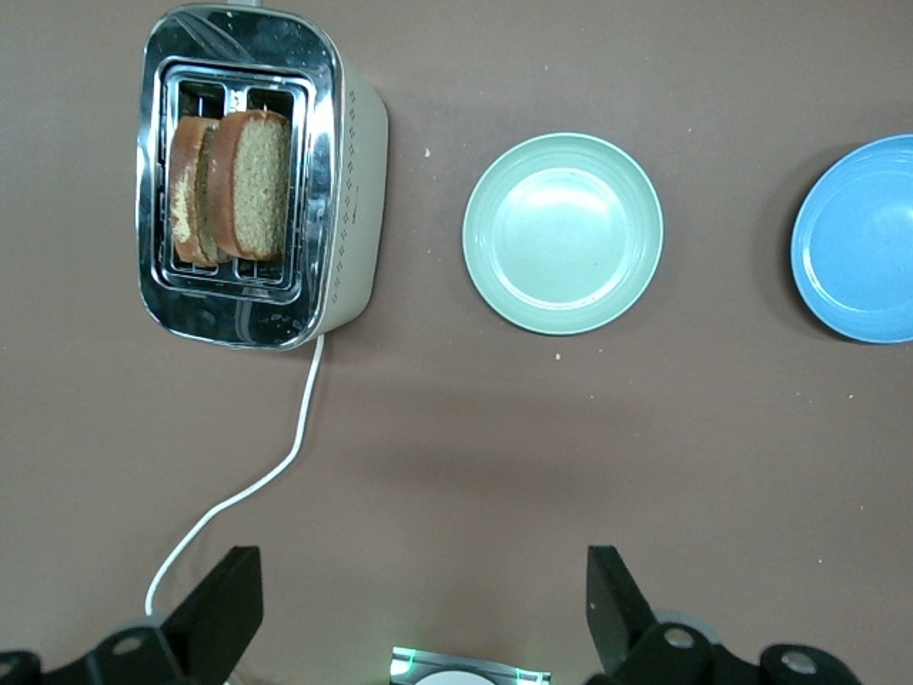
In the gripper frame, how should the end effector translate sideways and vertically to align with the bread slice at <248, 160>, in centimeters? Left: 13.8 cm, up: 17.3 cm
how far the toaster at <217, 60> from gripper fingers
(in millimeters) Around 392 mm
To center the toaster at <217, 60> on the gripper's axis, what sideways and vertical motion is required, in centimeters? Left: 16.6 cm, up: 24.9 cm
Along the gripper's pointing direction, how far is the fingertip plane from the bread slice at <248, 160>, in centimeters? Around 23.4 cm
